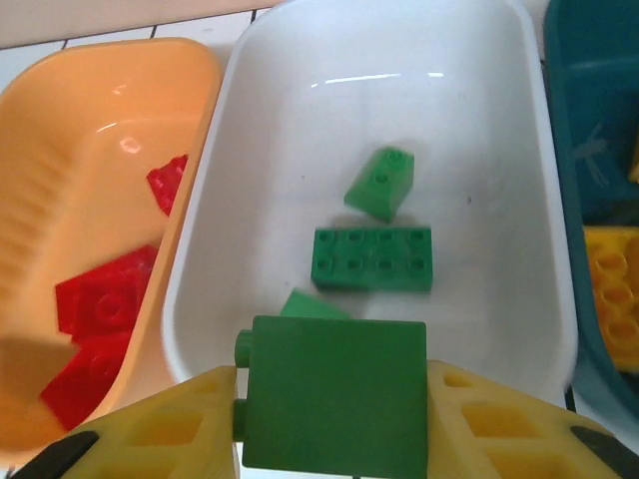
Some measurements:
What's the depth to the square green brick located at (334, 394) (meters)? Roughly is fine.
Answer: 0.08 m
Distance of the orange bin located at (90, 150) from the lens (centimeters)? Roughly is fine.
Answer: 31 cm
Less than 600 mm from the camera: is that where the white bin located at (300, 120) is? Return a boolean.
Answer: True
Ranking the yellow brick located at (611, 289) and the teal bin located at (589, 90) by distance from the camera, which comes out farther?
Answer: The teal bin
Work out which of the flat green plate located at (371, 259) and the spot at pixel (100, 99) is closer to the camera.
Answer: The flat green plate located at (371, 259)
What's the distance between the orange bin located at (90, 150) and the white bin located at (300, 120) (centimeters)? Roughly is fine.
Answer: 17 cm
